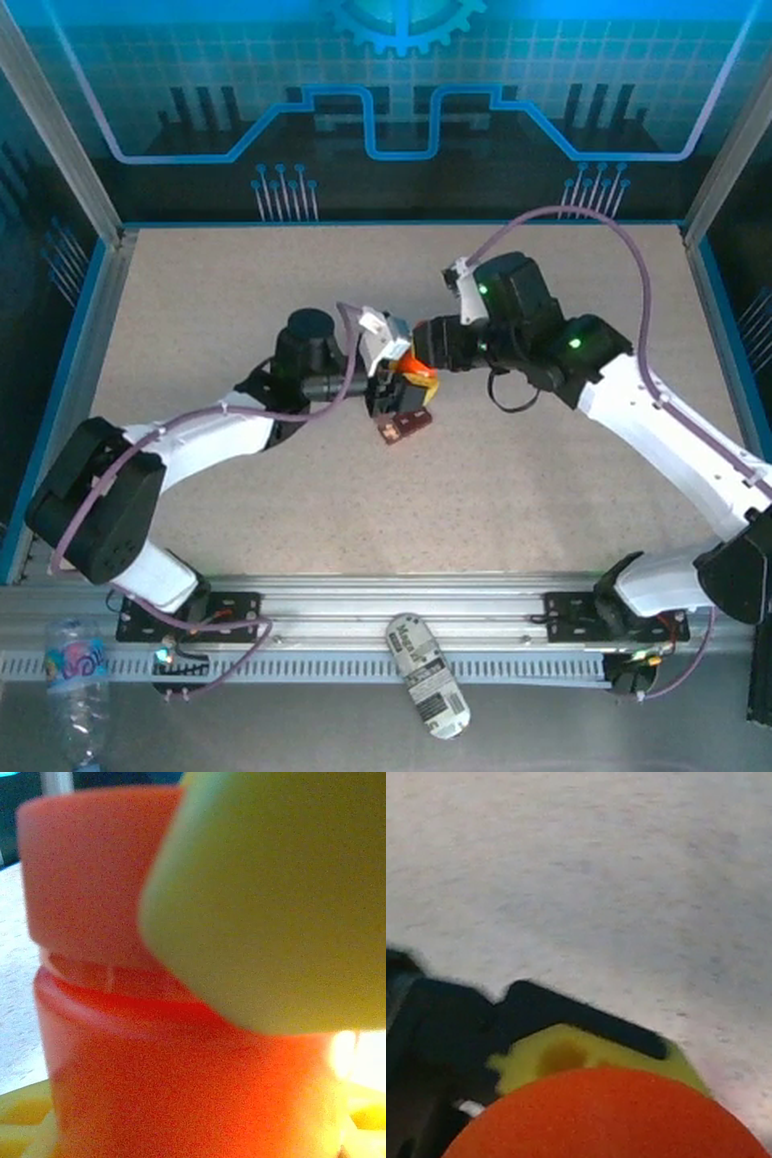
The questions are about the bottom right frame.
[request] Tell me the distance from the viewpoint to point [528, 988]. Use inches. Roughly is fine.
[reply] Estimated at 6 in.
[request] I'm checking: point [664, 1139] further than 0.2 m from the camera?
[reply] nope
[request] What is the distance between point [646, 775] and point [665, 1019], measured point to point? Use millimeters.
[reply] Straight line: 183 mm.
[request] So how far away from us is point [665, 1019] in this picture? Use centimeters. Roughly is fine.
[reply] Roughly 38 cm from the viewpoint.
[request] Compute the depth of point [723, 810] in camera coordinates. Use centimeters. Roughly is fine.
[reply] About 42 cm from the camera.
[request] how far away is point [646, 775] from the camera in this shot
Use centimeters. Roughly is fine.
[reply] It's about 46 cm away.
